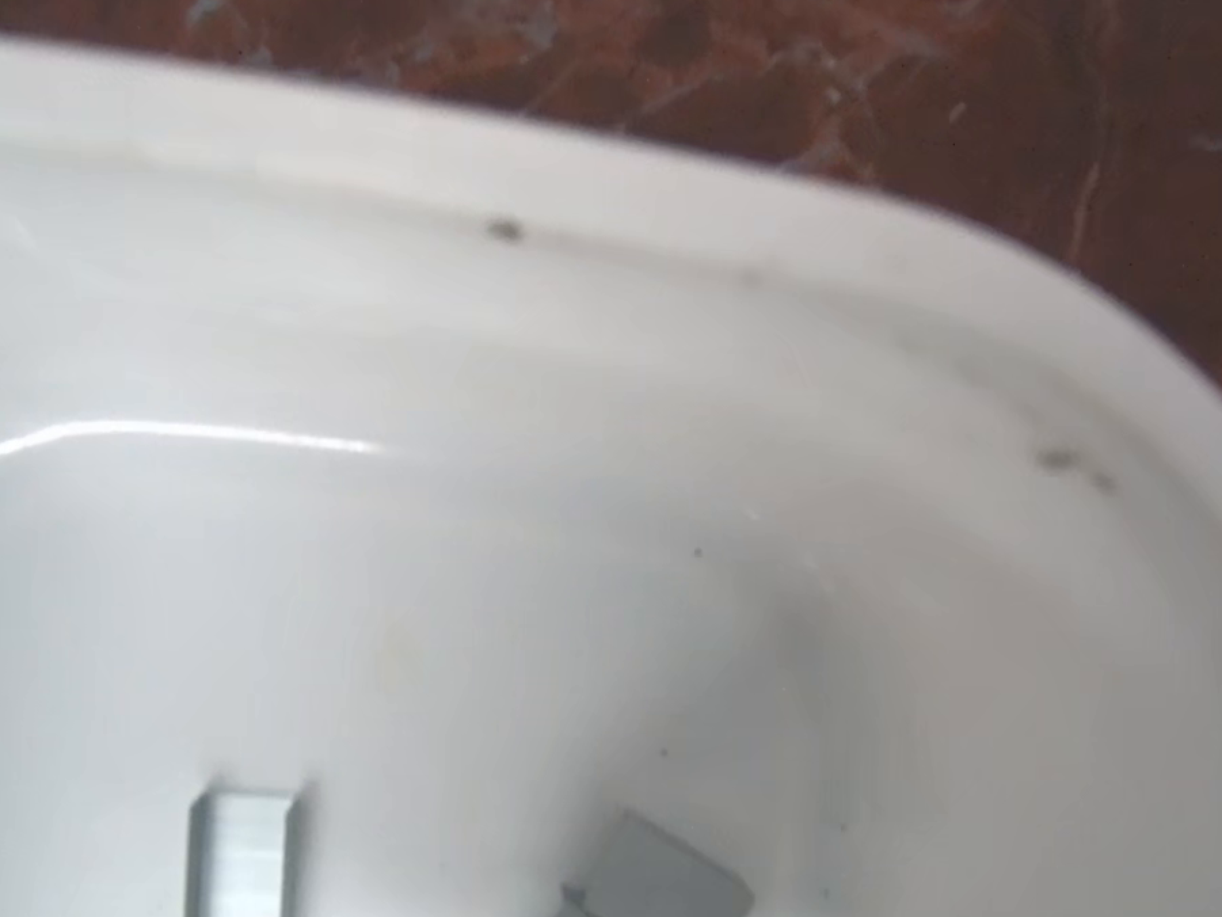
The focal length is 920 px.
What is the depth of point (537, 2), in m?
0.121
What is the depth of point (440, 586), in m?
0.118
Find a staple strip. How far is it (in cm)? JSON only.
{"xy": [243, 908], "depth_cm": 11.9}
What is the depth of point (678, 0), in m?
0.121
